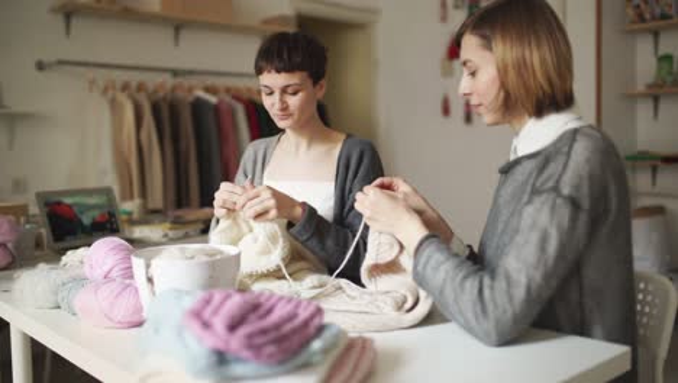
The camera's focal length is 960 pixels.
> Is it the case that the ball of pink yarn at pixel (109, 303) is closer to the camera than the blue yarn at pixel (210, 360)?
no
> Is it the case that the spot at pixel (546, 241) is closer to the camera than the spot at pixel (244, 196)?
yes
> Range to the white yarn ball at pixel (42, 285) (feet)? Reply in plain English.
Maybe 6.5 feet.
